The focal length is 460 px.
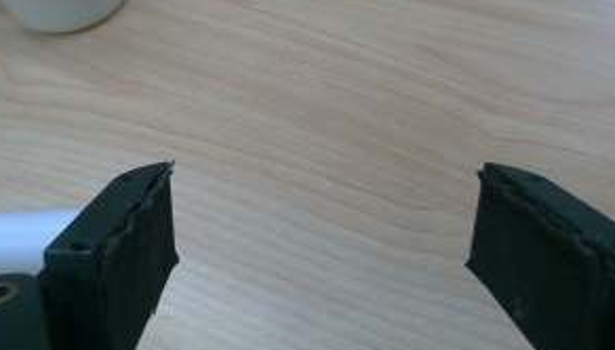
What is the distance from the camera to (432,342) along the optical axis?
16.0 centimetres

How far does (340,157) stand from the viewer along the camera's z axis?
8.00 inches

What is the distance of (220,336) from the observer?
0.161 m

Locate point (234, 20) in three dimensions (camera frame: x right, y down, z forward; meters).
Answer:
(-0.042, -0.088, 0.257)

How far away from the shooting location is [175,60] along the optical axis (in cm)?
23.9

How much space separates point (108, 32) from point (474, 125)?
20.2 cm

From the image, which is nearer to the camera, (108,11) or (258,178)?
(258,178)

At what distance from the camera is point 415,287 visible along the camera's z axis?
17.1 cm

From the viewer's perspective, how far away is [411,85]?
227 millimetres

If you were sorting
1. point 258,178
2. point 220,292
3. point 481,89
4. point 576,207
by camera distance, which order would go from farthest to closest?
point 481,89 → point 258,178 → point 220,292 → point 576,207

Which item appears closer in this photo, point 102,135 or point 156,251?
point 156,251

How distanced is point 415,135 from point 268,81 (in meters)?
0.078

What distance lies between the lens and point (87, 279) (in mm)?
63

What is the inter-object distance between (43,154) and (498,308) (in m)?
0.201

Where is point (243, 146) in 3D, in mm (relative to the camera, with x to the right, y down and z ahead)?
(-29, -13, 207)

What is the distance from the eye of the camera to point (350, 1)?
0.873 feet

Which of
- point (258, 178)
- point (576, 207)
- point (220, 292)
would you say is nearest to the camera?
point (576, 207)

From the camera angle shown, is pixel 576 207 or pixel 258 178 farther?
pixel 258 178

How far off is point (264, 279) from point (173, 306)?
0.034 meters

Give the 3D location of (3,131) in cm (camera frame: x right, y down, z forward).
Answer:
(-14.7, -2.1, 21.2)

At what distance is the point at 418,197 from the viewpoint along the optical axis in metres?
0.192

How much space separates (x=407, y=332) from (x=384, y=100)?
0.357ft
